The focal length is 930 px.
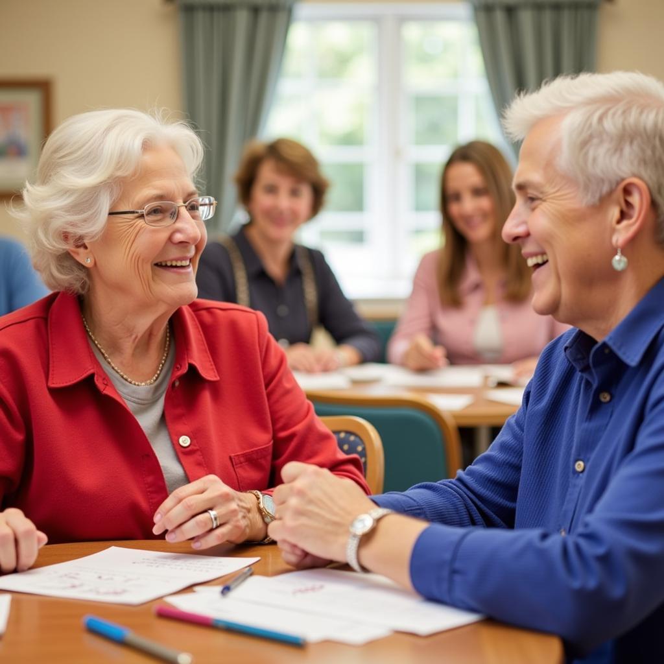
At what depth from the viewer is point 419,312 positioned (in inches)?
155

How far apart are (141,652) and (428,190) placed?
5.29 m

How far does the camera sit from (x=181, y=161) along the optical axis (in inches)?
71.4

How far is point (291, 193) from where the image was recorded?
4.00m

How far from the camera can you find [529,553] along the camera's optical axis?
3.41ft

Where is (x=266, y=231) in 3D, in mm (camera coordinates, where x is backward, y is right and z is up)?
(-3934, -277, 429)

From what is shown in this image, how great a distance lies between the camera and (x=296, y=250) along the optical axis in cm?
407

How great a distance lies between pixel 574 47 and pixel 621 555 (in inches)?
206

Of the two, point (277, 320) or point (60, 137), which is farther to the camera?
point (277, 320)

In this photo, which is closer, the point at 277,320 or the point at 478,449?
the point at 478,449

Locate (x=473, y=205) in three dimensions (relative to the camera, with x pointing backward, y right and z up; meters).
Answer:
(-3.81, 0.58, 0.52)

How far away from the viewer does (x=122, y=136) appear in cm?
171

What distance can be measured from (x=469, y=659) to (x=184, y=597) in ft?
1.24

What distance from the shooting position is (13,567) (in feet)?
4.28

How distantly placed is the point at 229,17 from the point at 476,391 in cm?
344

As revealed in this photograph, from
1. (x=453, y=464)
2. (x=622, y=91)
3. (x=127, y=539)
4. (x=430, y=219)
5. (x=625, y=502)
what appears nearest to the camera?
(x=625, y=502)

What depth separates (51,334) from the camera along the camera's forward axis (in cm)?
168

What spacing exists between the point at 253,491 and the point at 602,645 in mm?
669

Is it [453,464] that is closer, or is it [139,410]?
[139,410]

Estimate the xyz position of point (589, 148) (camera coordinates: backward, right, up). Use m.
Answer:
(-1.25, 0.35, 0.25)

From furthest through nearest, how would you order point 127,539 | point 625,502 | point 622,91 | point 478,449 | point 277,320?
point 277,320 → point 478,449 → point 127,539 → point 622,91 → point 625,502

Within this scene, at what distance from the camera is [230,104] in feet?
18.5

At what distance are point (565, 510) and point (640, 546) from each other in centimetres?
25
